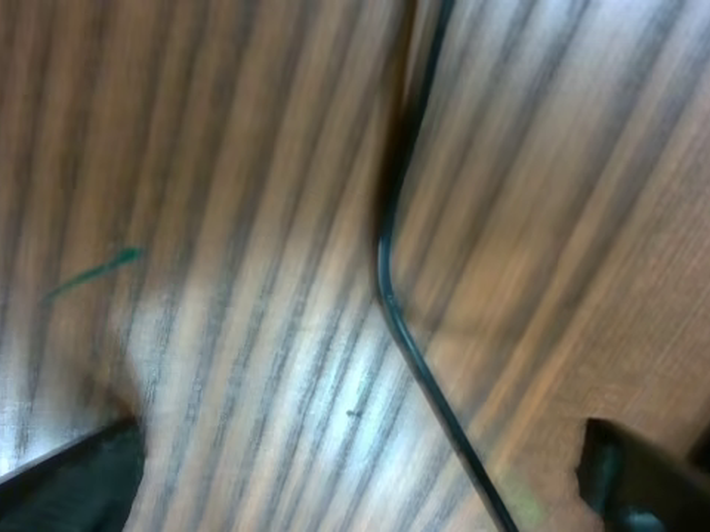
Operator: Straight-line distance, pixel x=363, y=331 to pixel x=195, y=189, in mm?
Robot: 44 millimetres.
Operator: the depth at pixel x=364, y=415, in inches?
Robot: 4.4 inches.
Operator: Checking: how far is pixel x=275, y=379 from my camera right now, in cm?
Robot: 9.9 centimetres.
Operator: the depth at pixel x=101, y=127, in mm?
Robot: 71 millimetres.
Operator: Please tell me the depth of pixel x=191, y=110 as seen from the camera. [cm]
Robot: 7.4 centimetres.
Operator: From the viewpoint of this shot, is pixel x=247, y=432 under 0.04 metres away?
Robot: No.
